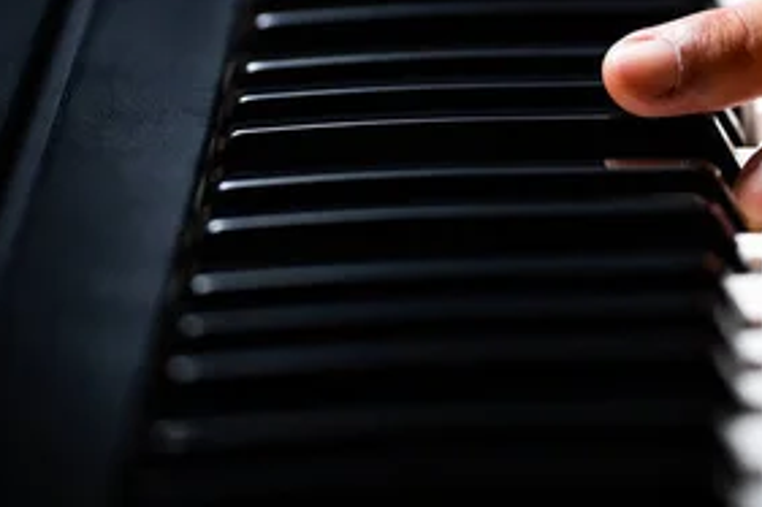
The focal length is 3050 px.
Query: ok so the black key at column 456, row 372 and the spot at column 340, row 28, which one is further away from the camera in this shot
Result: The spot at column 340, row 28.
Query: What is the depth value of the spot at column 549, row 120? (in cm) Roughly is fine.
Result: Approx. 52 centimeters.
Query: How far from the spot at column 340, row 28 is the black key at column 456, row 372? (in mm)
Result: Approx. 100 millimeters.
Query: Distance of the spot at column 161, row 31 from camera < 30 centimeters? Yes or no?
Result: No.
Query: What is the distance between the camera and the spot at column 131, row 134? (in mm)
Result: Approx. 527 millimeters.
